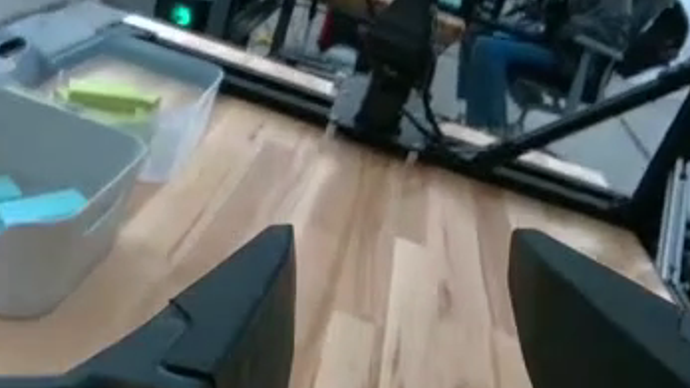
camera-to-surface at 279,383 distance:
9.4cm
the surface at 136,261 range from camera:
49.2cm
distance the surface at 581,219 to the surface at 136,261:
56.3cm
